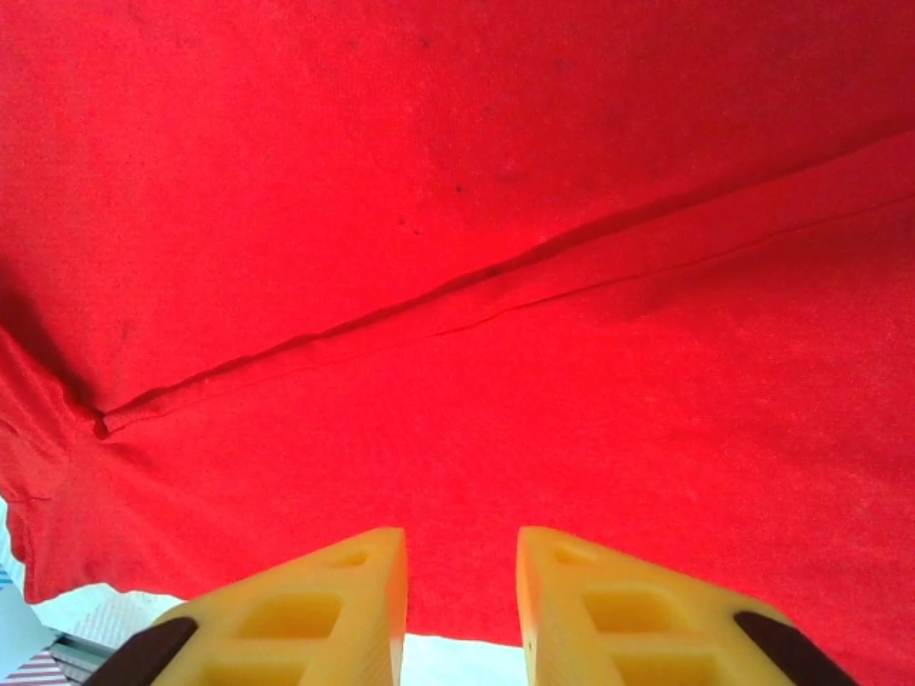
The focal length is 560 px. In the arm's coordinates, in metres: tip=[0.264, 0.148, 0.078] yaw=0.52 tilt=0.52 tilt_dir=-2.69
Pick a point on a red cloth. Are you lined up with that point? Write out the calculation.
Red cloth: pixel (459, 272)
Going straight down, the gripper lands at: (587, 384)
Error right in the image ≈ -0.037 m
Error up in the image ≈ 0.027 m
Image right, in the arm's axes = (cos(yaw), sin(yaw)) = (cos(0.52), sin(0.52)) = (0.868, 0.497)
Image up, in the arm's axes = (-sin(yaw), cos(yaw)) = (-0.497, 0.868)
Move = error right × image right + error up × image up = -0.037 × (0.868, 0.497) + 0.027 × (-0.497, 0.868) = (-0.046, 0.005) m
Goal = tip + move = (0.264, 0.148) + (-0.046, 0.005) = (0.218, 0.153) m
Distance to move = √((-0.046)² + 0.005²) = 0.046 m
Lined up (within 0.02 m)? 0.046 ≥ 0.02, so no
